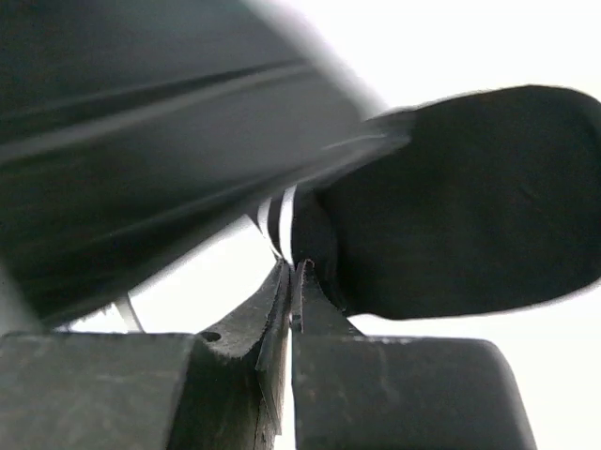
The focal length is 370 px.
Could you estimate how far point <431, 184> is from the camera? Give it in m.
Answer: Approximately 0.135 meters.
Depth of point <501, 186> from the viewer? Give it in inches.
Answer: Approximately 4.9 inches.
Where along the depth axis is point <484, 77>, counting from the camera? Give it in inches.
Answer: Approximately 4.8 inches.
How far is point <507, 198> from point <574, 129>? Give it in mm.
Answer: Approximately 27 millimeters.
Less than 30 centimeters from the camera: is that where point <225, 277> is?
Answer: Yes.
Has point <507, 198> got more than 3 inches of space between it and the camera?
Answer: Yes.
